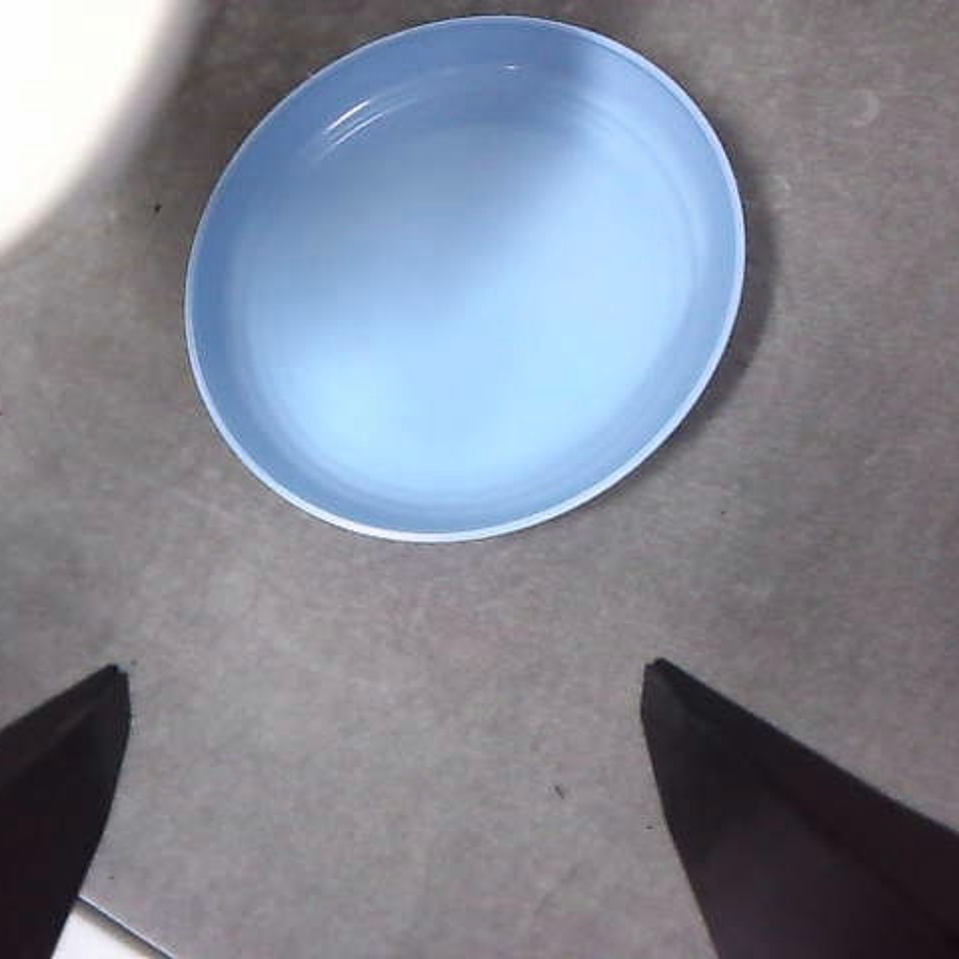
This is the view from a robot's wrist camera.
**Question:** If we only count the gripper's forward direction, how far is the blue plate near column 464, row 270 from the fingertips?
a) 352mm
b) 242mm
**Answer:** b)

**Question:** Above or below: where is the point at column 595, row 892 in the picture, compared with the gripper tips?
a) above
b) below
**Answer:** b)

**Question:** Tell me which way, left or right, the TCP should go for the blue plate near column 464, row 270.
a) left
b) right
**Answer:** b)

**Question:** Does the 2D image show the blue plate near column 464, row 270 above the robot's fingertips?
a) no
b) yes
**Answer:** b)

